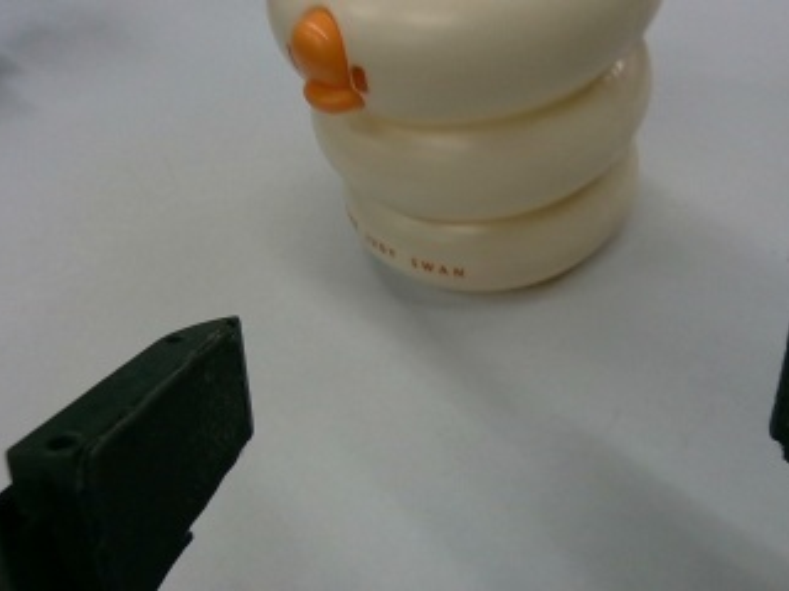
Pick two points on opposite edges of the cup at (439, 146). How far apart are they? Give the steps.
Real size ≈ 8.9 cm
Edge pixels: (321, 146), (634, 146)
Apparent size = 634 - 321 = 313 px
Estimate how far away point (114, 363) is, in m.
0.184
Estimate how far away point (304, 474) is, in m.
0.151
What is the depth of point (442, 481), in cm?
14.4
